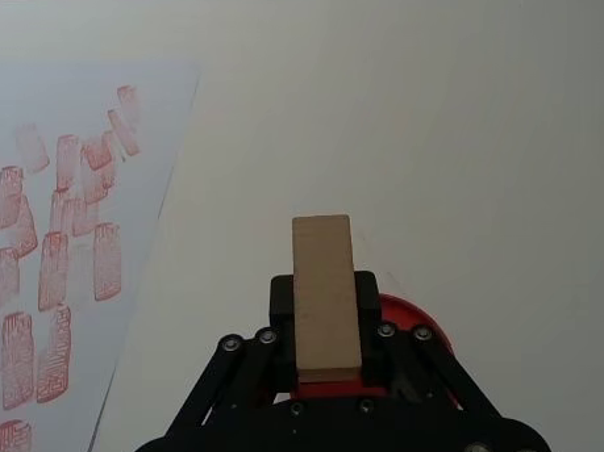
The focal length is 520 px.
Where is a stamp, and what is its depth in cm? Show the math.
Position in the image: (324, 289)
Edge pixels: (320, 215), (330, 382)
Size in pixels = √((330 − 320)² + (382 − 215)²) = 167 px
Real size ≈ 4.8 cm
Distance = focal length × real size / size in pixels = 520 × 4.8 / 167 = 14.9 cm
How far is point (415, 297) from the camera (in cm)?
21.3
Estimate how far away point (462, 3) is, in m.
0.323
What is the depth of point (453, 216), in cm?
23.7
